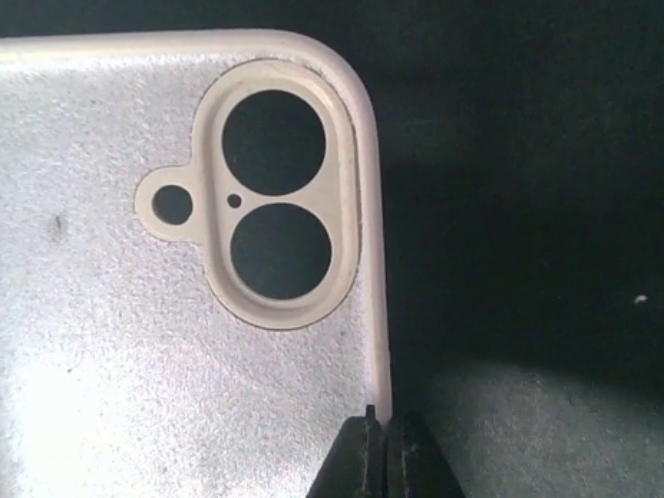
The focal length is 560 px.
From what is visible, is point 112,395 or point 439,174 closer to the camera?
point 439,174

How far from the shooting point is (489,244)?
0.107 m

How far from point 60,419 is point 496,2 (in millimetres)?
176

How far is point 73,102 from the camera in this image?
0.163 meters

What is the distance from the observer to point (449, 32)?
103 mm

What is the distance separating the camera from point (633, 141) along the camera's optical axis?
9.1cm

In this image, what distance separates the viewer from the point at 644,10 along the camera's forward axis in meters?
0.087

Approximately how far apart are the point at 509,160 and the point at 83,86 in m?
0.122

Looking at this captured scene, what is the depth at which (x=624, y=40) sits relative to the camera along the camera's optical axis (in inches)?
3.51

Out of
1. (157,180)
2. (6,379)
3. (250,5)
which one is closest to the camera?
(250,5)

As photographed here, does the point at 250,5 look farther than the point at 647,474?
Yes

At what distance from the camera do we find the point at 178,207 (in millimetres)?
159

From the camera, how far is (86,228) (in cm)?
16.8

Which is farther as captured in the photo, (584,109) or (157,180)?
(157,180)

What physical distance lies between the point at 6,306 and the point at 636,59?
0.609 ft

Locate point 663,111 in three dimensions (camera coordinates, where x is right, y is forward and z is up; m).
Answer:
(0.054, 0.088, 0.023)

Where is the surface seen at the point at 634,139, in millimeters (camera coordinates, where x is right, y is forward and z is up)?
(51, 91, 18)

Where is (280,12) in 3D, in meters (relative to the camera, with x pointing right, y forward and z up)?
(-0.011, 0.119, 0.050)

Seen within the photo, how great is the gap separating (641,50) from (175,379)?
5.75 inches

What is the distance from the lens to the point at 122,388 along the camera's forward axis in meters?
0.177

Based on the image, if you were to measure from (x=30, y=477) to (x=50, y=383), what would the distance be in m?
0.037

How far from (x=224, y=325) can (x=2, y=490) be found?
0.108m

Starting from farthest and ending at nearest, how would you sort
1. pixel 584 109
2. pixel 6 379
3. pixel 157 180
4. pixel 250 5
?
pixel 6 379 > pixel 157 180 > pixel 250 5 > pixel 584 109
